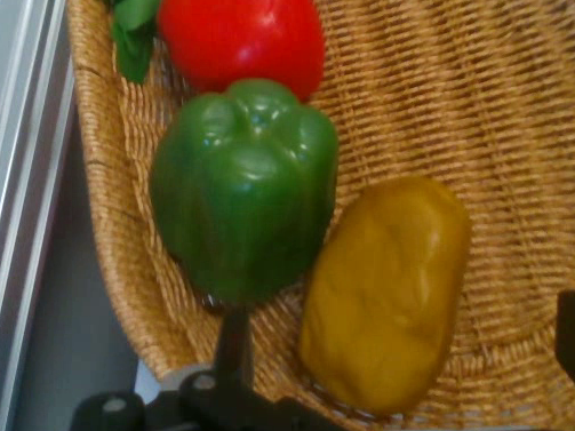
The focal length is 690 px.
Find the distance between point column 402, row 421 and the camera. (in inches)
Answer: 11.3 inches
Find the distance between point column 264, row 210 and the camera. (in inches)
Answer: 9.8 inches
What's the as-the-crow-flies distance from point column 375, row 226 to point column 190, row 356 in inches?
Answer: 3.4 inches
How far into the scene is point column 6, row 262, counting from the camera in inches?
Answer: 17.9 inches
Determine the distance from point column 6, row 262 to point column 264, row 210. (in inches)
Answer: 10.7 inches
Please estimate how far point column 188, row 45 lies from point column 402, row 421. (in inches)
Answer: 7.2 inches
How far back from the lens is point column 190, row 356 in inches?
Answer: 10.6 inches
